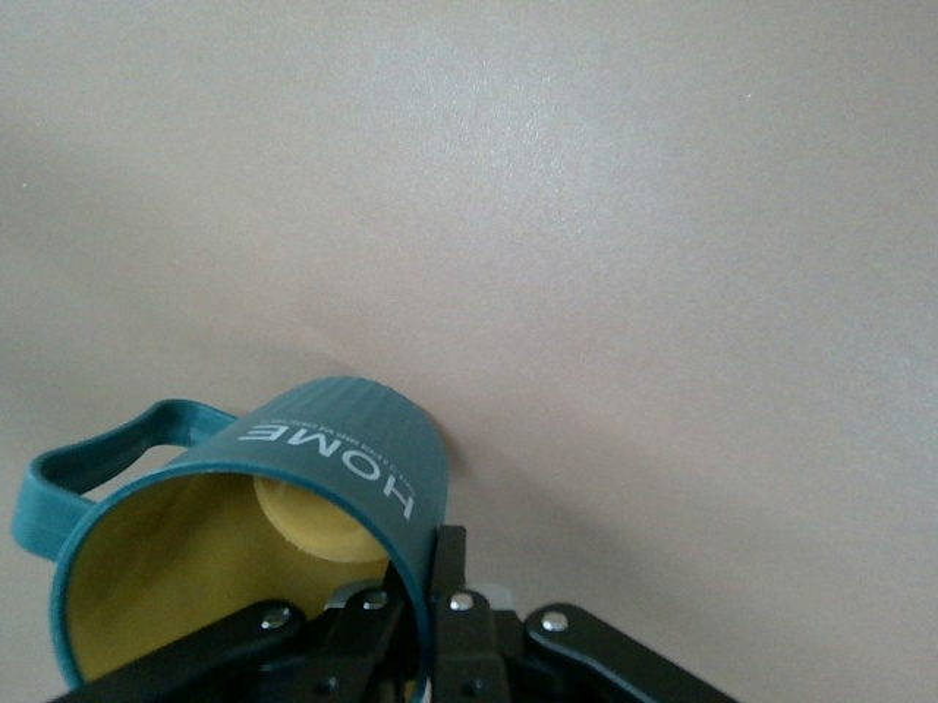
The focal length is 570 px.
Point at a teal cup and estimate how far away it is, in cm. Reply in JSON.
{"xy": [290, 501], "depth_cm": 20.3}
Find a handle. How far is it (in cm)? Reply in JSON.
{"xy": [66, 472], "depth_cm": 15.9}
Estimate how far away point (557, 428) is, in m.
0.234
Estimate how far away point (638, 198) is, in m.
0.225
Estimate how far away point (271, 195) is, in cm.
23.9
